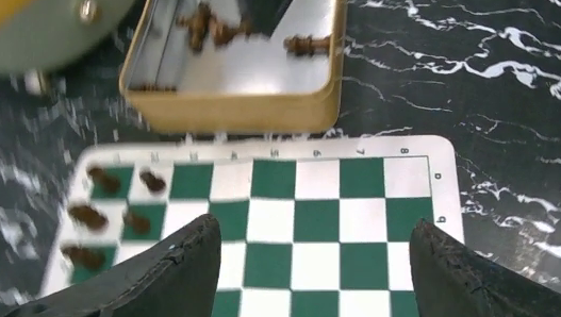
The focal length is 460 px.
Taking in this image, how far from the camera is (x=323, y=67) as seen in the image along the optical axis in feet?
1.43

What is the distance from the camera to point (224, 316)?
0.35 metres

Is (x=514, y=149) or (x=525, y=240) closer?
(x=525, y=240)

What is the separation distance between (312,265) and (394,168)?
0.343 ft

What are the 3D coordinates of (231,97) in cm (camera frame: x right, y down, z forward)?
(-3.8, -4.9, 37.4)

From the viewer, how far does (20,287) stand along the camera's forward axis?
393 millimetres

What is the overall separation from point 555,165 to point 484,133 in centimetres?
6.0

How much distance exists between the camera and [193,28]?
47.1cm

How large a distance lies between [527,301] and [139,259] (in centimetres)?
8.1

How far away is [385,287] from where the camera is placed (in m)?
0.33

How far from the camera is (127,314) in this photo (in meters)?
0.08

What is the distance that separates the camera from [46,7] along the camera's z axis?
0.42 metres

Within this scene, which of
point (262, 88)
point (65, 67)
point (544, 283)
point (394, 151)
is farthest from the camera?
point (65, 67)

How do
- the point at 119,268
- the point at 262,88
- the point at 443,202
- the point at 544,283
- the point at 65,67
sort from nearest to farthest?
1. the point at 119,268
2. the point at 544,283
3. the point at 443,202
4. the point at 262,88
5. the point at 65,67

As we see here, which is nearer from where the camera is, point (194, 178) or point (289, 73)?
point (194, 178)

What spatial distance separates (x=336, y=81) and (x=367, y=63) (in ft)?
0.20

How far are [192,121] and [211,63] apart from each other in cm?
7.9

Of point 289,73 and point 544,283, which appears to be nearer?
point 544,283

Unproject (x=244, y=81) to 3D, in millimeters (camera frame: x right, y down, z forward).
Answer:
(-33, -73, 446)

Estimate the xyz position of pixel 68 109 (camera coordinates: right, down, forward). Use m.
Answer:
(-0.208, -0.049, 0.475)

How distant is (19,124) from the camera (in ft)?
1.57

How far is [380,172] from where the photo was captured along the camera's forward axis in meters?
0.38

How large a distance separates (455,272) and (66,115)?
17.95 inches
